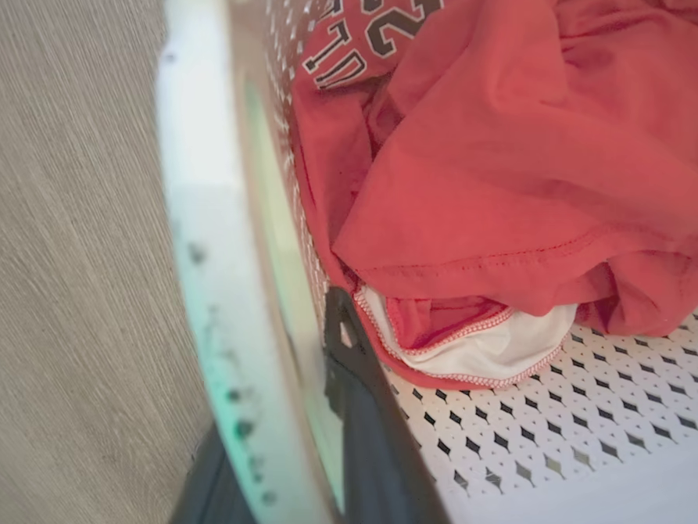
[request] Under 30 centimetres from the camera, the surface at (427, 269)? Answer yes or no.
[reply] Yes
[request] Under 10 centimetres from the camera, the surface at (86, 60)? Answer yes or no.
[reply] No
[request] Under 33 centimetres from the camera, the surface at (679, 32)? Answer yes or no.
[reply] Yes
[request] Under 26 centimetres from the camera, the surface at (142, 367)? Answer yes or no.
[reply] No
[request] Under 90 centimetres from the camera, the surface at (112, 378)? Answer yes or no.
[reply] Yes
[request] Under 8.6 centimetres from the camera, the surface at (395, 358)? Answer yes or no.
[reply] No
